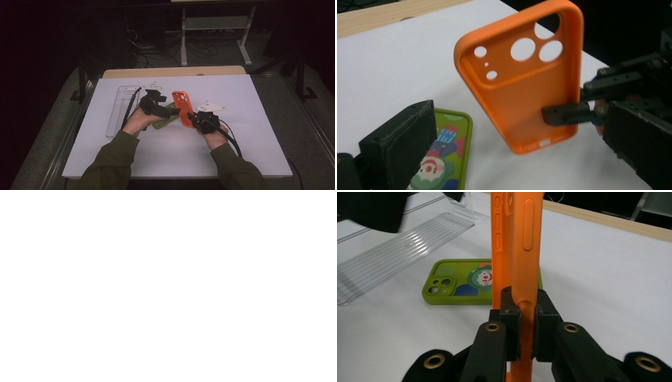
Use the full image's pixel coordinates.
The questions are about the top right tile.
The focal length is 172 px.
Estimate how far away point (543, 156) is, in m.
0.234
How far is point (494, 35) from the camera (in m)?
0.092
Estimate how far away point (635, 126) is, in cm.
7.1
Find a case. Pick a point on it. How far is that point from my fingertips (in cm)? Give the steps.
Where the fingertips would meet: at (519, 106), depth ≈ 11.4 cm
Case: at (523, 83), depth ≈ 12.9 cm
Forward = object depth - fingertip depth = 12.9 - 11.4 = 1.5 cm
Right of the fingertips ≈ 0.4 cm
Down from the fingertips ≈ -1.6 cm
Straight-line distance = √(forward² + right² + down²) = √(1.5² + 0.4² + (-1.6)²) = 2.2 cm
